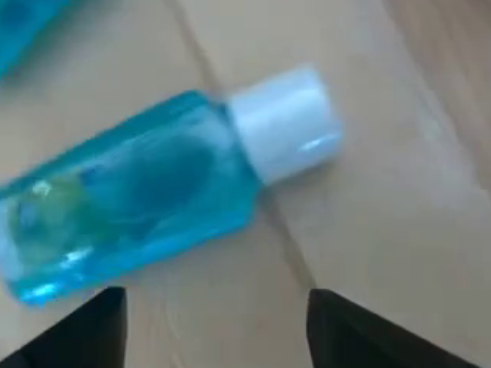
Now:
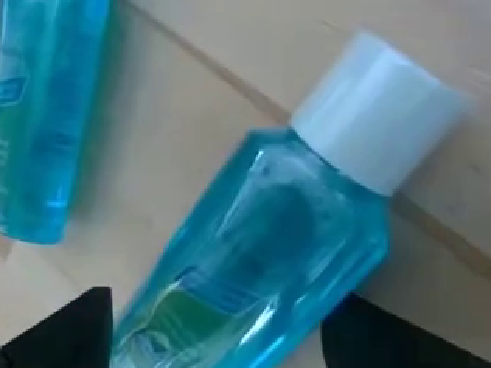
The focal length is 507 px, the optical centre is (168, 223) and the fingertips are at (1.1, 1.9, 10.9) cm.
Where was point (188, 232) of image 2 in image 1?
[103, 140]
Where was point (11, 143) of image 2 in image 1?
out of view
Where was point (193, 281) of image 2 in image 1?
[91, 181]
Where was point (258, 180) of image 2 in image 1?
[185, 127]
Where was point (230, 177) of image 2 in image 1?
[159, 113]
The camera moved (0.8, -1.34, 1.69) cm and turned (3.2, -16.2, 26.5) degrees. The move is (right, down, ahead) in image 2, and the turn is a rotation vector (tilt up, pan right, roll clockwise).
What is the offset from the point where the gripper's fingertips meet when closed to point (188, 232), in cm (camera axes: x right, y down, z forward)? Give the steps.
Match in image 1: (103, 140)
Lens distortion: small
Without the rotation = (103, 140) rotated by (-3.2, 16.2, -26.5) degrees = (219, 173)
Shift in y = 173 − 232 = -59 px
Pixels from centre = 173 − 223 = -50 px
Depth = (focal length × move down − pixels from centre × move ahead) / shift = (507 × (-1.34) − (-50) × 1.69) / (-59) = (-679.38 − (-84.5)) / (-59) = -594.88 / (-59) = 10.1 cm
Right of the camera = (x − centre x) × depth / focal length = (188 − 168) × 10.1 / 507 = 0.4 cm
Down from the camera = (y − centre y) × depth / focal length = (232 − 223) × 10.1 / 507 = 0.2 cm
From the fingertips = (right, down, depth) − fingertips = (0.4, 0.2, 10.1) − (1.1, 1.9, 10.9) = (-0.7, -1.7, -0.8) cm
Would the fingertips close on that exact spot? no
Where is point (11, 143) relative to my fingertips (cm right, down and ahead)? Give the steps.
Match in image 1: out of view, so can't triangulate
Depth by eye ≈ 11.9 cm
Right of the camera = (x − centre x) × depth / focal length = (11 − 168) × 11.9 / 507 = -3.7 cm
Down from the camera = (y − centre y) × depth / focal length = (143 − 223) × 11.9 / 507 = -1.9 cm
From the fingertips = (right, down, depth) − fingertips = (-3.7, -1.9, 11.9) − (1.1, 1.9, 10.9) = (-4.8, -3.8, 1.0) cm
Would the fingertips close on that exact spot? no
